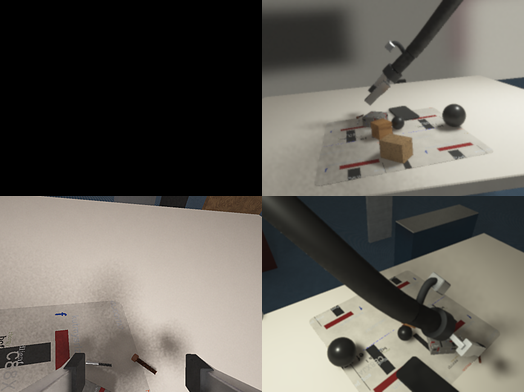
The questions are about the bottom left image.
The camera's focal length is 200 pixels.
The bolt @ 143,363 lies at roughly 24.2 cm from the camera.
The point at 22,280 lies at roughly 32.1 cm from the camera.
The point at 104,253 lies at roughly 41.8 cm from the camera.
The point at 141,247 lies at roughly 46.2 cm from the camera.
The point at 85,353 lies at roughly 24.5 cm from the camera.
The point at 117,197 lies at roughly 240.6 cm from the camera.
